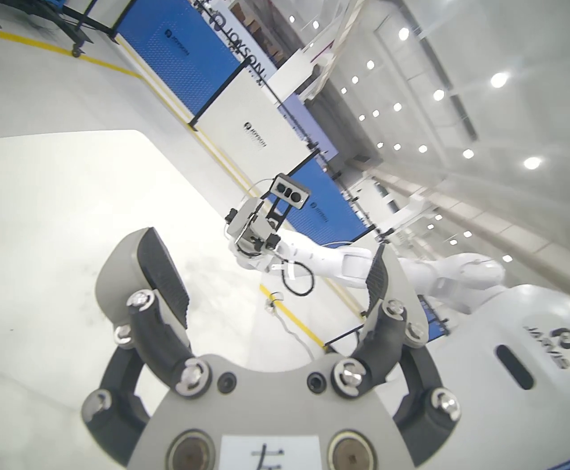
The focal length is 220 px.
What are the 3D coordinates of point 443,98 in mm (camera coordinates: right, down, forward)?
(3136, -2694, 4102)

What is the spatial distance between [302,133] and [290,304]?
220.1cm

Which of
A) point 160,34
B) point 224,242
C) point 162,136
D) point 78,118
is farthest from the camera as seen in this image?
point 160,34

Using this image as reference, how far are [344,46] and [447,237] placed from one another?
5.378 metres

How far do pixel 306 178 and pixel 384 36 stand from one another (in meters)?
3.822

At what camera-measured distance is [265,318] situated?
5.688 ft

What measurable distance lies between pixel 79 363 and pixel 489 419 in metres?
0.558

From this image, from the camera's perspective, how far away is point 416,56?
3.891 meters

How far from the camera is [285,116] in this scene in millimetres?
2827

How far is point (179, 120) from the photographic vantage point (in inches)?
105.00

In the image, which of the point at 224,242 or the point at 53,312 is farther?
the point at 224,242

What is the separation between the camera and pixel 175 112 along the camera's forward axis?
270.9 cm

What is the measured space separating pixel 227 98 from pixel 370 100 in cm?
472.5

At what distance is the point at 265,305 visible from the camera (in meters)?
1.846

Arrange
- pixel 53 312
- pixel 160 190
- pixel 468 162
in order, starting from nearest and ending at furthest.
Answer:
pixel 53 312 < pixel 160 190 < pixel 468 162

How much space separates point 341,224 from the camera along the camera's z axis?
3.245 m

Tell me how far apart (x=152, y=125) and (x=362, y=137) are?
244.90 inches

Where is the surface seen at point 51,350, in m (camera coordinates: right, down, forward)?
(-0.265, 0.132, 0.211)

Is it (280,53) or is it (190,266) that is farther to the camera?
(280,53)

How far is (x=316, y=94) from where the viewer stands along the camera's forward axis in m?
6.305

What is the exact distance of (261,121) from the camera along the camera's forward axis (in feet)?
9.271

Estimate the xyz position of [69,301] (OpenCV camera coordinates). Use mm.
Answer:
(-280, 86, 251)

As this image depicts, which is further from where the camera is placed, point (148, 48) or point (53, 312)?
point (148, 48)
